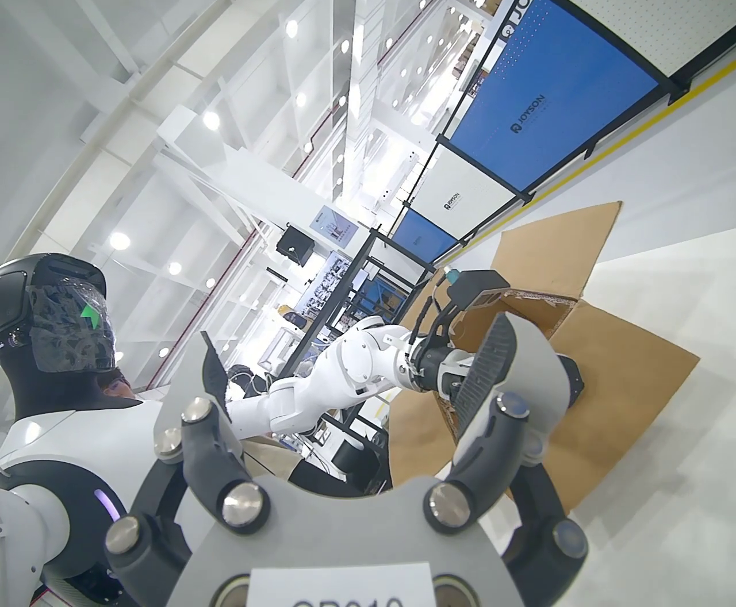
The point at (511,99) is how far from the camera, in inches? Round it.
85
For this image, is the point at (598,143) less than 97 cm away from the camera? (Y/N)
N
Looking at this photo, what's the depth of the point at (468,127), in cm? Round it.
262
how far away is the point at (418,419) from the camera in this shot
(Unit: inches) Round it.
20
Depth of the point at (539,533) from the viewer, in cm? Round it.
7
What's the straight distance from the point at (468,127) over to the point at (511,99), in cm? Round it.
50
